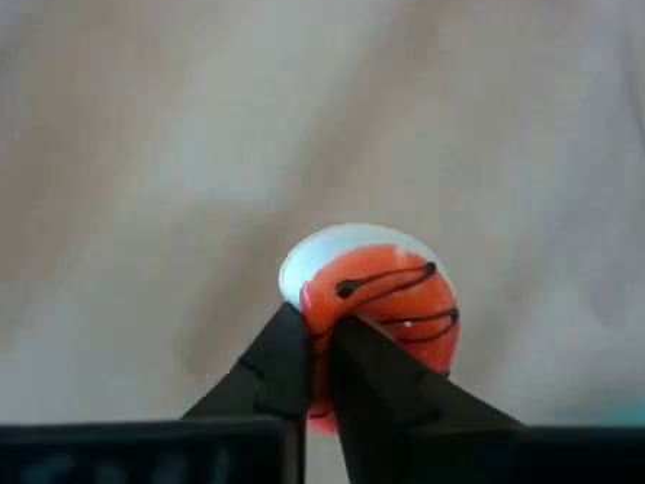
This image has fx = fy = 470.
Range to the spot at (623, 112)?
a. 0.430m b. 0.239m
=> b
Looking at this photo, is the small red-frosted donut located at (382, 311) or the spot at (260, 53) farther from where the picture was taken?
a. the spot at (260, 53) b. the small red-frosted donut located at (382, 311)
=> a
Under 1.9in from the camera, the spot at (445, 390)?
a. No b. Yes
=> a
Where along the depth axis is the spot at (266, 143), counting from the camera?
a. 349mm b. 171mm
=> b
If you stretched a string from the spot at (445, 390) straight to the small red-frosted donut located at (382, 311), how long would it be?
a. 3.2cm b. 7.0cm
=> a
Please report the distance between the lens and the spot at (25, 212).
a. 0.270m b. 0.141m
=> b
